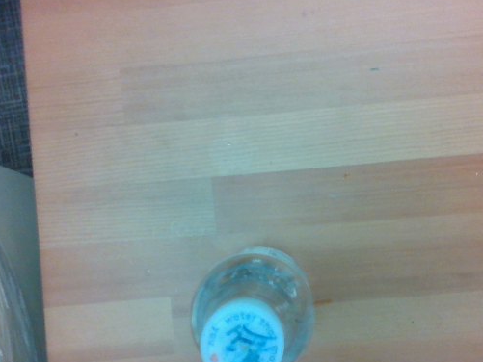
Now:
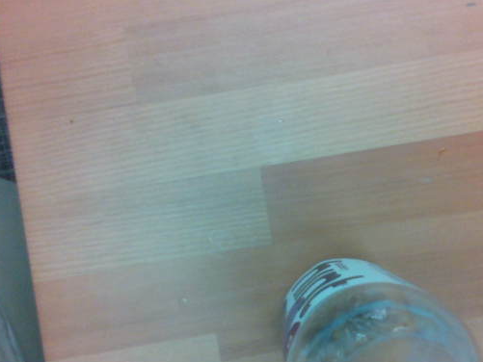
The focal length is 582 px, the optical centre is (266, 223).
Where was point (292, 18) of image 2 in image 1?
[243, 70]
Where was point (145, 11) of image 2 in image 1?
[136, 58]
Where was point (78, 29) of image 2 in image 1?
[86, 68]
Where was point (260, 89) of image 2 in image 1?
[216, 120]
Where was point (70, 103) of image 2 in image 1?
[77, 121]
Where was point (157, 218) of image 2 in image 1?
[133, 209]
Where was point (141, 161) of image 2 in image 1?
[124, 166]
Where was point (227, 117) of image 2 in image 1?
[189, 139]
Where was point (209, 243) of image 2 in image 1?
[170, 230]
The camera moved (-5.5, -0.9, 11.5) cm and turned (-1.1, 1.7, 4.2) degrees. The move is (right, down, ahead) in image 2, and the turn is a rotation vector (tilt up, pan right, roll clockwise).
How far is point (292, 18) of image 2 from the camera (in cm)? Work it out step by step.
Match in image 1: (243, 70)
Lens distortion: small
Without the rotation = (243, 70) rotated by (1.1, -1.7, -4.2) degrees = (214, 60)
Disparity in x = 214 - 292 = -78 px
Pixels from centre = 214 - 266 = -52 px
Depth = (focal length * move right - pixels from centre * move ahead) / disparity = (582 * (-5.5) - (-52) * 11.5) / (-78) = (-3201 - (-598)) / (-78) = -2603 / (-78) = 33.4 cm
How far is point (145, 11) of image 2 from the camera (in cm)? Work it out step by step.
Match in image 1: (136, 58)
Lens distortion: small
Without the rotation = (136, 58) rotated by (1.1, -1.7, -4.2) degrees = (105, 55)
Disparity in y = 55 - 11 = 44 px
Pixels from centre = 55 - 223 = -168 px
Depth = (focal length * move down - pixels from centre * move ahead) / disparity = (582 * (-0.9) - (-168) * 11.5) / 44 = (-523.8 - (-1932)) / 44 = 1408.2 / 44 = 32.0 cm
